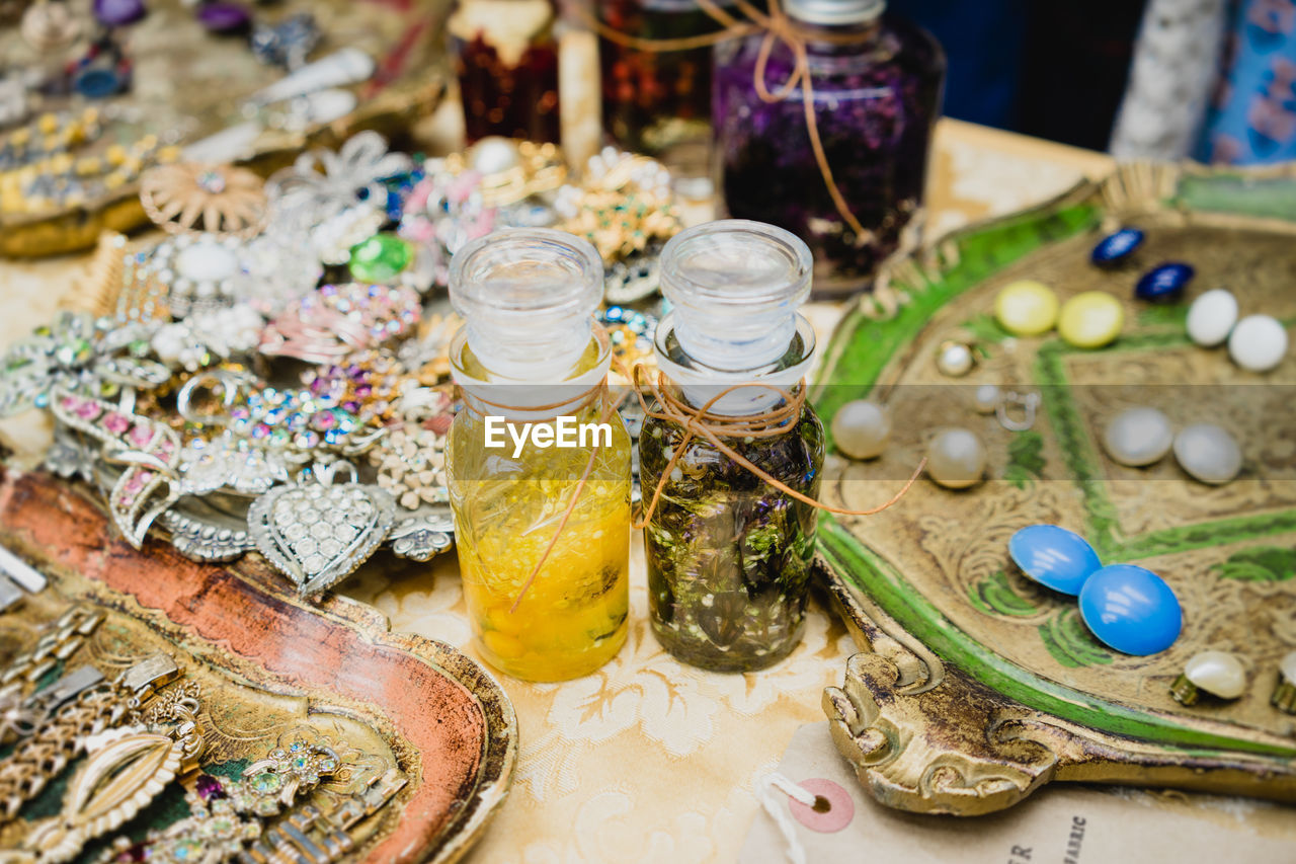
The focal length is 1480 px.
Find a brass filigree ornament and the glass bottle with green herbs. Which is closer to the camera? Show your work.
Brass filigree ornament: pixel (204, 199), depth: about 43.6 cm
Glass bottle with green herbs: pixel (705, 488), depth: about 31.0 cm
Depths: 31.0 < 43.6
Closer to the camera: glass bottle with green herbs
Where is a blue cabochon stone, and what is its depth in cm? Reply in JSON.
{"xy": [1132, 610], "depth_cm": 32.9}
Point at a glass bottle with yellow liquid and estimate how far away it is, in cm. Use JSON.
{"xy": [537, 458], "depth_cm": 31.1}
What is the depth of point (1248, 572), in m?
0.354
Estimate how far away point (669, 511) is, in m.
0.314
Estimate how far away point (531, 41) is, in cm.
46.4
